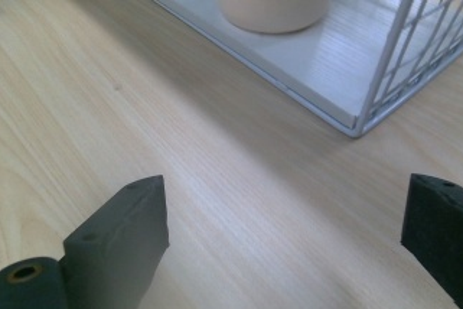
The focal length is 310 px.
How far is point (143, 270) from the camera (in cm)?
8.2
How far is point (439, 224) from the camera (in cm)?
8.4
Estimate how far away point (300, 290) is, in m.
0.132
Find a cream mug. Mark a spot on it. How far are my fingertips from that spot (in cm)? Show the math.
Where the fingertips would meet: at (282, 191), depth ~ 11.2 cm
Cream mug: at (263, 16), depth ~ 20.5 cm
Ahead = object depth - fingertip depth = 20.5 - 11.2 = 9.3 cm
Right of the fingertips ~ -0.5 cm
Down from the fingertips ~ -10.9 cm
Straight-line distance = sqrt(ahead**2 + right**2 + down**2) = sqrt(9.3**2 + (-0.5)**2 + (-10.9)**2) = 14.3 cm
